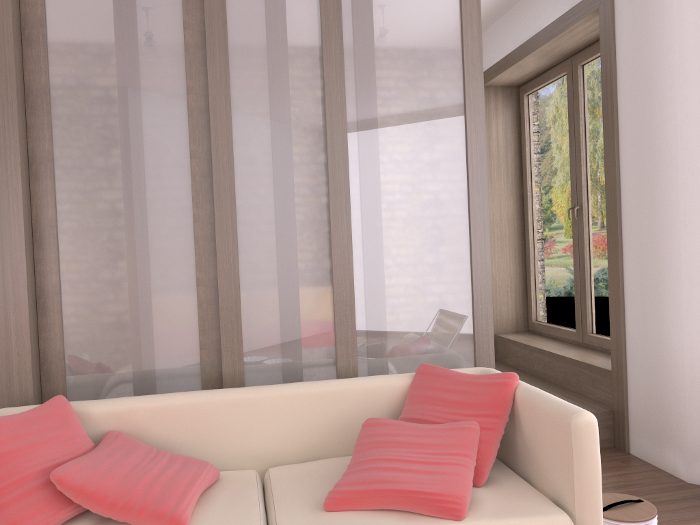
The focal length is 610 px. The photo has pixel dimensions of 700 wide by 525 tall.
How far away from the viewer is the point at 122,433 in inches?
95.1

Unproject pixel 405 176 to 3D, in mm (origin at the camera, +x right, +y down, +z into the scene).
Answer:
(271, -417, 2948)

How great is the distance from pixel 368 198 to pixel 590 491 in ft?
5.16

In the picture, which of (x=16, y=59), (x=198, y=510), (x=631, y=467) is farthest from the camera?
(x=631, y=467)

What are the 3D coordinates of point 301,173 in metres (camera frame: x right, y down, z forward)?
(-0.23, -0.42, 2.90)

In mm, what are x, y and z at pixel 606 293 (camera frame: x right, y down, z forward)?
(1879, 228, 4437)

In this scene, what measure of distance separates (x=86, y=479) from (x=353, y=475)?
904 mm

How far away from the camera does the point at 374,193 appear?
2.92m

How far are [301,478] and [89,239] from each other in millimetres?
1434

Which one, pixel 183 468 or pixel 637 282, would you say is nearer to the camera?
pixel 183 468

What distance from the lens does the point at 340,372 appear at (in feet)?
9.48

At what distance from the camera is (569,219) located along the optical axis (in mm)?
4767

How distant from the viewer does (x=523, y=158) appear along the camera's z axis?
5551 mm

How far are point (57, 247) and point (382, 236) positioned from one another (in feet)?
4.90

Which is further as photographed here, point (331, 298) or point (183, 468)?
point (331, 298)

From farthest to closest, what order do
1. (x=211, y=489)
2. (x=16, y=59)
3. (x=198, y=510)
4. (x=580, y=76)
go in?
(x=580, y=76)
(x=16, y=59)
(x=211, y=489)
(x=198, y=510)

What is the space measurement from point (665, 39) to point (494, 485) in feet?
8.31

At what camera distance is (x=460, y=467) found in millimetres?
2122

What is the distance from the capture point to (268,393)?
2.59 metres

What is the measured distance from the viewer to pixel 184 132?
2843 mm

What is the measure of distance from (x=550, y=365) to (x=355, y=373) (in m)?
2.30

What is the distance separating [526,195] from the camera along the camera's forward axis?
5530 millimetres

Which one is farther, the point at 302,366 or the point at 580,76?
the point at 580,76
